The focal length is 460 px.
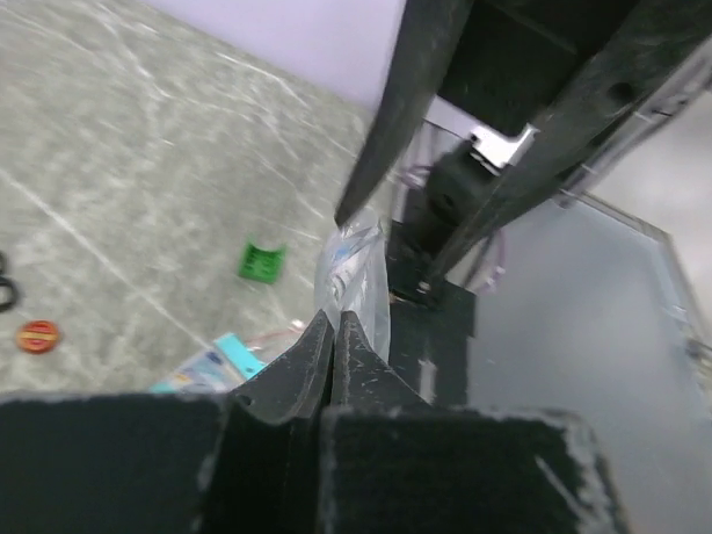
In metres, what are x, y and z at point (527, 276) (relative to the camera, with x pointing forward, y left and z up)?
(0.630, -0.238, -0.014)

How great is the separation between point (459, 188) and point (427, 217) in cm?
7.6

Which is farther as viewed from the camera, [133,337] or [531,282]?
[531,282]

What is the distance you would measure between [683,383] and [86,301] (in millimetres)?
738

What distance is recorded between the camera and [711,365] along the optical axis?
67.8 cm

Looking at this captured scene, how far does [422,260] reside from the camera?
554mm

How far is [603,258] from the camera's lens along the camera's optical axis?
739 mm

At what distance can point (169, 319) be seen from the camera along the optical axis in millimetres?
396

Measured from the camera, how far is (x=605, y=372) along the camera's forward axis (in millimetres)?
575

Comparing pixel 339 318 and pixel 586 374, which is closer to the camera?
pixel 339 318

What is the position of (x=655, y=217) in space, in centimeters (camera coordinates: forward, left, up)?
(84.2, -56.3, 9.3)

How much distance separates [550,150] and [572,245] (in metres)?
0.658

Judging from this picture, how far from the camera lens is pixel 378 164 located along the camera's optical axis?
0.164 m

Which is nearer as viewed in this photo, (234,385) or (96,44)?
(234,385)

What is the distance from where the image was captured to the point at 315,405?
0.245 ft

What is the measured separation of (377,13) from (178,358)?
55.4cm

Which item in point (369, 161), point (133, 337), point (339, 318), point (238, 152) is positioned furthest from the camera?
point (238, 152)

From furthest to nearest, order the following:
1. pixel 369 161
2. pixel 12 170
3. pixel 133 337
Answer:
pixel 12 170
pixel 133 337
pixel 369 161

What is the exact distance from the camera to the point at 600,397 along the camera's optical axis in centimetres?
54.4

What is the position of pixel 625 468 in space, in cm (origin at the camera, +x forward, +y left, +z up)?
(49.7, -29.9, -22.3)

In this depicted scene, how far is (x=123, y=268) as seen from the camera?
40.7 centimetres

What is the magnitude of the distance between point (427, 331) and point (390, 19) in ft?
1.521

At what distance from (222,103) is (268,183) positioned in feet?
0.484
